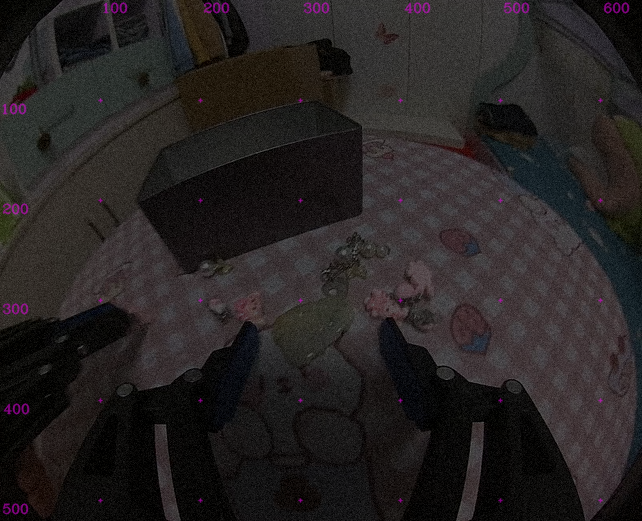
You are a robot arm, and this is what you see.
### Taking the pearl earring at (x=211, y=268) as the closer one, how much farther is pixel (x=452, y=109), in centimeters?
around 89.8 cm

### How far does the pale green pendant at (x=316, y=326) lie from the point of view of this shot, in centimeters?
around 12.3 cm

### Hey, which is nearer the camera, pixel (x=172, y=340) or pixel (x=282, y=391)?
pixel (x=282, y=391)

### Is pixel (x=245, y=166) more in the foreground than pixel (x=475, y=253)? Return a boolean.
true

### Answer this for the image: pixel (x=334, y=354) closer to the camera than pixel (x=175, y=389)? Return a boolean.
false

